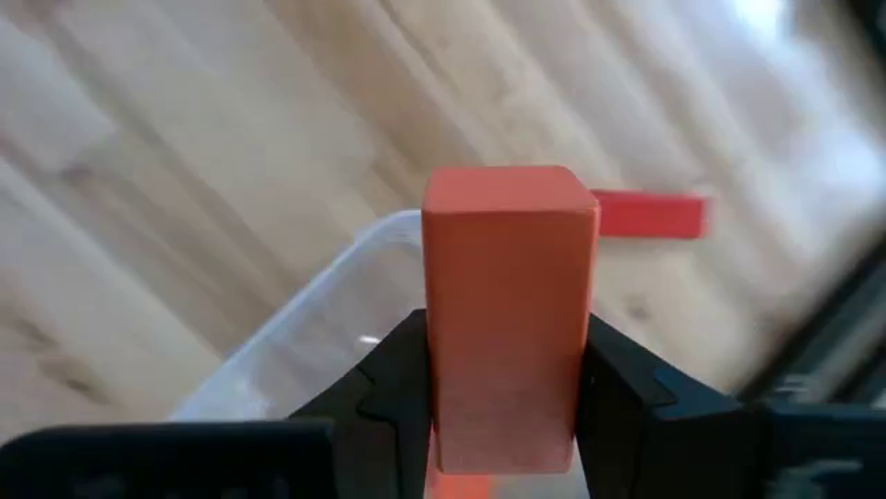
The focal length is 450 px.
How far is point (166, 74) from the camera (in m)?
0.206
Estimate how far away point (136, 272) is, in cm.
20.9
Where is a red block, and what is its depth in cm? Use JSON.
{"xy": [648, 215], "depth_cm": 25.6}
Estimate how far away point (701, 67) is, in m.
0.272
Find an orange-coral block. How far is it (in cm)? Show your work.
Position in the image: (510, 305)
Edge pixels: (428, 320), (587, 320)
Apparent span = 587 - 428 = 159 px
Real span: about 2.8 cm
Depth = focal length * real span / apparent span = 450 * 2.8 / 159 = 7.9 cm
